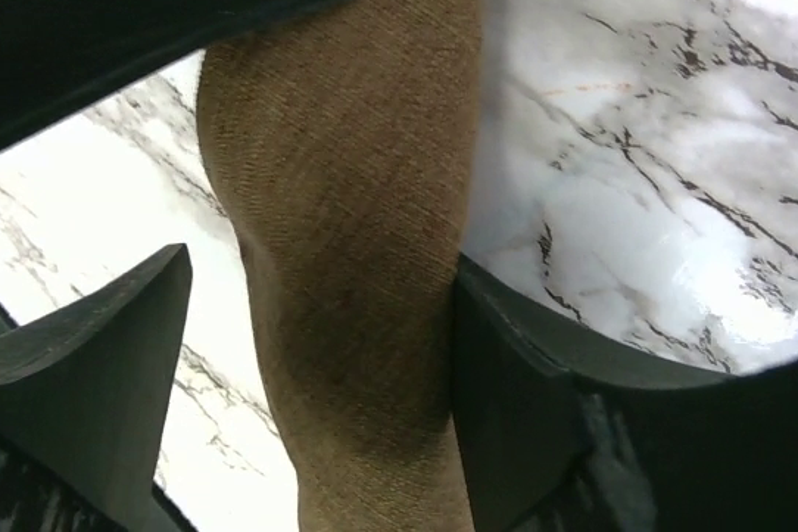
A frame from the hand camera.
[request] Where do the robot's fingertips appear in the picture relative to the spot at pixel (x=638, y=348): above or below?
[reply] above
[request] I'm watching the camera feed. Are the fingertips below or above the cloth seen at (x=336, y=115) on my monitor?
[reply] below
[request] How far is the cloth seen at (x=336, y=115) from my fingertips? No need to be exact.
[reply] 5 cm
